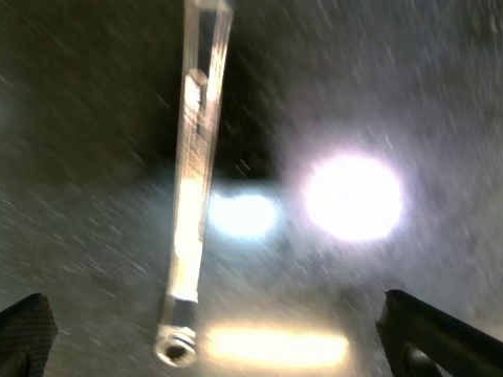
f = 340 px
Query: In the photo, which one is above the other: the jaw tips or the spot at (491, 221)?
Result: The spot at (491, 221).
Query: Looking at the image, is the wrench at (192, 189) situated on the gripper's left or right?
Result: Left.
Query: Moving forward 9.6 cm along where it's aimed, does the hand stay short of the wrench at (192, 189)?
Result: No.
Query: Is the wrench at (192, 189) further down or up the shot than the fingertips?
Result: Up.
